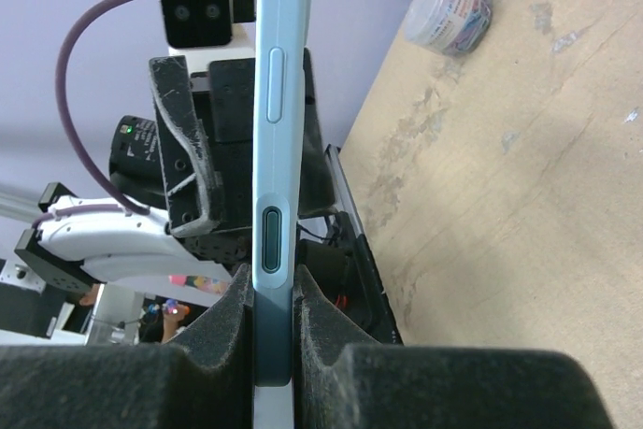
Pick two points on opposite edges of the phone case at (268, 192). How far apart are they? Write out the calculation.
Real size ≈ 1.1 cm
Edge pixels: (252, 192), (298, 193)
Size in pixels = sqrt((298 - 252)^2 + (193 - 192)^2) = 46 px
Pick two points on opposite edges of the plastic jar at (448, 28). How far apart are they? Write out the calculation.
Real size ≈ 7.3 cm
Edge pixels: (403, 28), (487, 28)
Size in pixels = 487 - 403 = 84 px
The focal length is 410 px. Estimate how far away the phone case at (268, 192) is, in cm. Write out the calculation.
Distance from the camera = focal length * real size / size in pixels = 410 * 1.1 / 46 = 9.8 cm
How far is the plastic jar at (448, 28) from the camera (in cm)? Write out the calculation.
Distance from the camera = focal length * real size / size in pixels = 410 * 7.3 / 84 = 35.6 cm
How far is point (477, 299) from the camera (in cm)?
28.2
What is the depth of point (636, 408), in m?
0.174
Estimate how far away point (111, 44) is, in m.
0.587
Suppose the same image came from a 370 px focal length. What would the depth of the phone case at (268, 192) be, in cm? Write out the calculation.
Distance from the camera = focal length * real size / size in pixels = 370 * 1.1 / 46 = 8.8 cm
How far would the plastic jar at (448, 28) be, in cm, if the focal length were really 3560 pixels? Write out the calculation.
Distance from the camera = focal length * real size / size in pixels = 3560 * 7.3 / 84 = 309.4 cm
